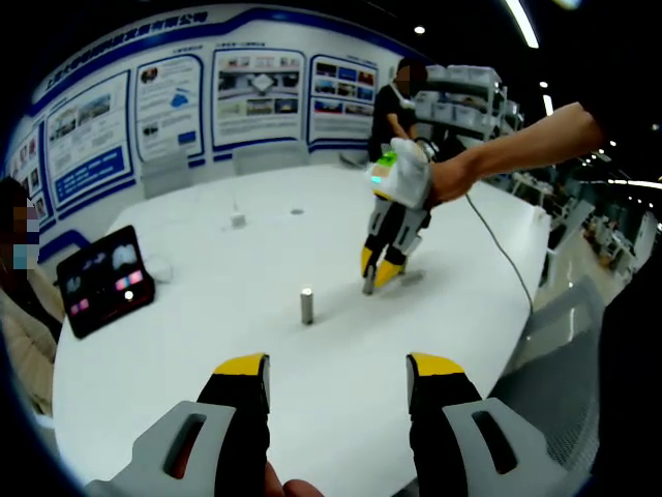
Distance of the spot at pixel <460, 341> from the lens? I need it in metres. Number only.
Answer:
0.266
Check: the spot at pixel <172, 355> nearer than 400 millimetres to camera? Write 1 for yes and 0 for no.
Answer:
1
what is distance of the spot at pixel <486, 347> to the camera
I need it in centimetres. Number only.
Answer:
25.1
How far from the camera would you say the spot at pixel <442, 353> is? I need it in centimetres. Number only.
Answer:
25.2
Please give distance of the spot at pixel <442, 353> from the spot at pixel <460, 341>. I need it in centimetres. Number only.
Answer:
4.2
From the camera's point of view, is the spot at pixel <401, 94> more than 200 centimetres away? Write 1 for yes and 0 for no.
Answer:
0
